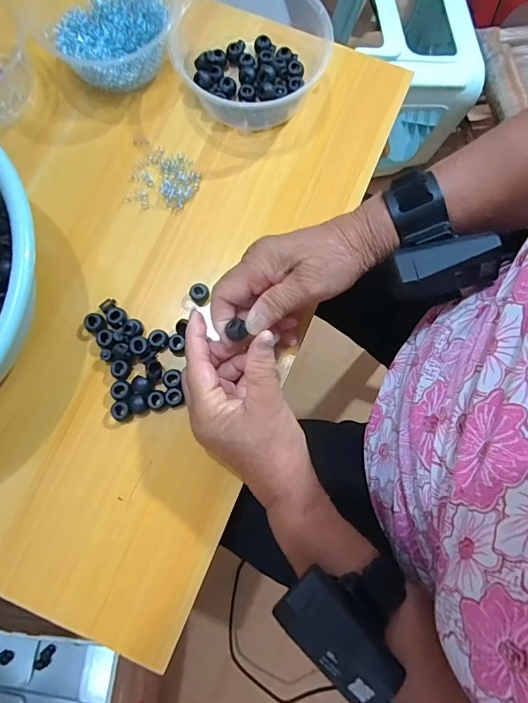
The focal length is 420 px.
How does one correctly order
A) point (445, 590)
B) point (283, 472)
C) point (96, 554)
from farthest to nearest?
point (96, 554) > point (283, 472) > point (445, 590)

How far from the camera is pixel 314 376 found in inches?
33.80

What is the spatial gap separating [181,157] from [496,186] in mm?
278

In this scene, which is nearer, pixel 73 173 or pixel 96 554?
pixel 96 554

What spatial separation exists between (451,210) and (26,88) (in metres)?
0.424

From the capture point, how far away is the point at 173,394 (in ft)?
1.166

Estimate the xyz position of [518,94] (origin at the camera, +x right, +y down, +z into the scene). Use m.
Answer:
(0.452, -0.457, 0.745)

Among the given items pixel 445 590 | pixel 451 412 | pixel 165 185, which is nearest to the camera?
pixel 445 590

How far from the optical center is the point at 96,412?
36.5cm

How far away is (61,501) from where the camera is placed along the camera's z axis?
0.352 m

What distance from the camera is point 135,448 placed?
1.167 ft

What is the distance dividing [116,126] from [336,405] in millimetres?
636

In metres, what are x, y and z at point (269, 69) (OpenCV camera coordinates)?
(0.006, -0.274, 0.407)

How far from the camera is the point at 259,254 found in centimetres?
30.6

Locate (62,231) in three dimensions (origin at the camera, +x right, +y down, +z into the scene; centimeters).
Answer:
(-19.1, -11.4, 39.7)

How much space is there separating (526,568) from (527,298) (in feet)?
0.419

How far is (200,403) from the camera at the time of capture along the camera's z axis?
300 mm

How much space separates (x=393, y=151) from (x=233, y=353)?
32.87 inches

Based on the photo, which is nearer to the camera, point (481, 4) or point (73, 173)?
point (73, 173)

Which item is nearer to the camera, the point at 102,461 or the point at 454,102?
the point at 102,461

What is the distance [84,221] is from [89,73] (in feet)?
0.447

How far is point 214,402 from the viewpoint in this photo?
0.302 m

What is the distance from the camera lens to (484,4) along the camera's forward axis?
37.04 inches
